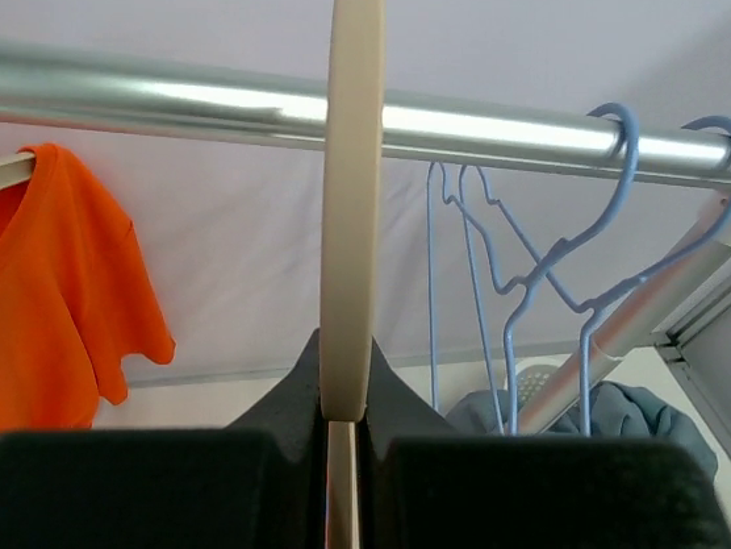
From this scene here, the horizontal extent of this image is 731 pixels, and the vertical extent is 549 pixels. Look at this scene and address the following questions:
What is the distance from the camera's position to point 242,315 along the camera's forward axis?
0.57 m

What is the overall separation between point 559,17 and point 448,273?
29.1 centimetres

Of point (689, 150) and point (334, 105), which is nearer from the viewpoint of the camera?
point (334, 105)

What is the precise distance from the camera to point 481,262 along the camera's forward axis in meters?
0.60

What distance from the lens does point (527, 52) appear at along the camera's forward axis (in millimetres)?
404

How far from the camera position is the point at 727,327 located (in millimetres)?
833

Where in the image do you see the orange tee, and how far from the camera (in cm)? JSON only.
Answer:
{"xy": [3, 302], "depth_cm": 33.4}

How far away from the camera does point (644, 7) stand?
1.320 feet

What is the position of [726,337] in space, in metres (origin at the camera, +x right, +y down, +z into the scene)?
(0.580, 0.102, 0.836)

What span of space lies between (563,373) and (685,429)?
0.33 metres

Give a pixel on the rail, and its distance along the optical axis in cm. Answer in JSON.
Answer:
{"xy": [121, 91], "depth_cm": 12.7}

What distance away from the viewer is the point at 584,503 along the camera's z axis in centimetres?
3.2

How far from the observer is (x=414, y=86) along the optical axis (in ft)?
1.31

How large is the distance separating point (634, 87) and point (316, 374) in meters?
0.47

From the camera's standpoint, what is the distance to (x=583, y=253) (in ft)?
2.10

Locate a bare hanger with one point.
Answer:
(353,157)

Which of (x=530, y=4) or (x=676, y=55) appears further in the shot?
(x=676, y=55)

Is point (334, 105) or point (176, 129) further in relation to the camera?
point (176, 129)

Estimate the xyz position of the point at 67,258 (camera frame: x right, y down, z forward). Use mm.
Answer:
(-229, -12, 385)

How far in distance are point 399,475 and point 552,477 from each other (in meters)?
0.01
